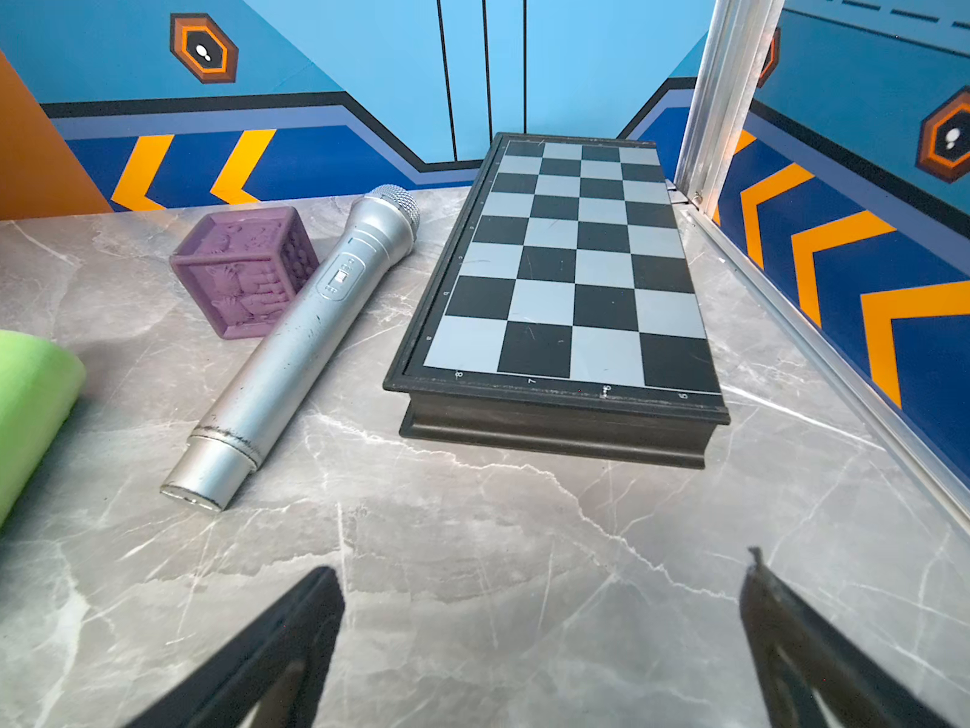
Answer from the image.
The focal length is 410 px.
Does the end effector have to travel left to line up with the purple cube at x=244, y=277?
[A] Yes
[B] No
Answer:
[A] Yes
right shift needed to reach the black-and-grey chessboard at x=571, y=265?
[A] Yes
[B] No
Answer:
[A] Yes
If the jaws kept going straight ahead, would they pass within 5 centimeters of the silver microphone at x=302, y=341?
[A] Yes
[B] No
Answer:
[B] No
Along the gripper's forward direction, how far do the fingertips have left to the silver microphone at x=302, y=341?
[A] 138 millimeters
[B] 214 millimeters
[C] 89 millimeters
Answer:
[A] 138 millimeters
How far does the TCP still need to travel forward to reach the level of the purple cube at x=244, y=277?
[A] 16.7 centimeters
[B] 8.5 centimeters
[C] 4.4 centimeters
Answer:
[A] 16.7 centimeters
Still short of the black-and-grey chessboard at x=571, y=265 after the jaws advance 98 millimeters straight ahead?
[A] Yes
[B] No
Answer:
[A] Yes
